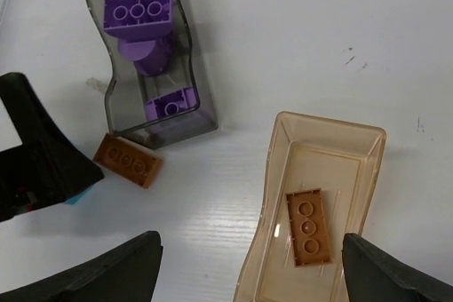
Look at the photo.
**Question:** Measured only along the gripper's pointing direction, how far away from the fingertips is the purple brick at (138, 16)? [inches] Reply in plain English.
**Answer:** 9.4 inches from the fingertips.

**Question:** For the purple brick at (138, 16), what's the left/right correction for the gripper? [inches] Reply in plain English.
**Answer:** From here, 4.3 inches left.

